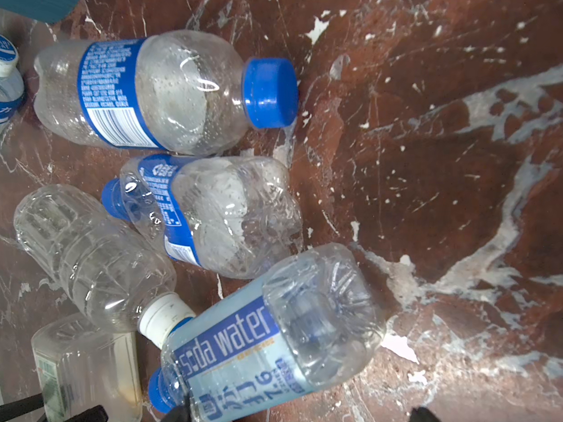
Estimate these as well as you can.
[request] From the camera's view, does putting your hand on the right side of the blue-labelled bottle at (293,333) and pushing move the blue-labelled bottle at (293,333) toward the white cap at (167,311)?
[reply] yes
[request] Which way should the gripper move sideways to back away from the white cap at (167,311), left or right, from the camera's view?
[reply] right
